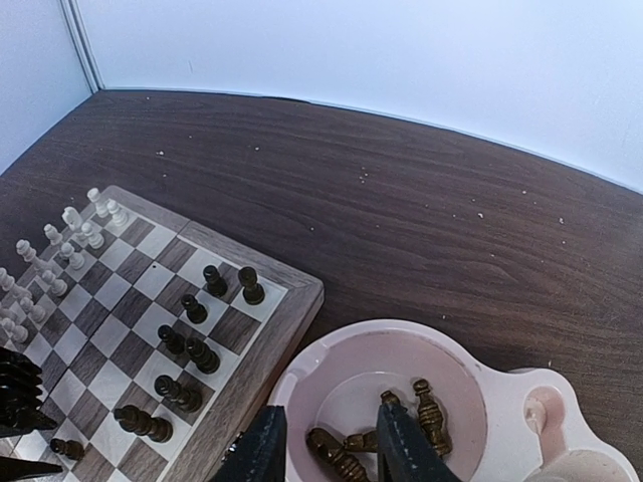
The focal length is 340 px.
What is the projected distance from the fingertips to the board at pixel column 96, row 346 along the approach direction? 10.5 centimeters
What is the projected distance from the fingertips to the pink double bowl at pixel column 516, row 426 along the approach direction? 4.2 centimeters
Is the board further left than the gripper is? Yes or no? yes
Sideways move to line up with the pink double bowl, please. right by 11.5 centimeters
For the pink double bowl, give the up-or-down offset from the gripper's boresight in the wrist image. down by 8.4 centimeters
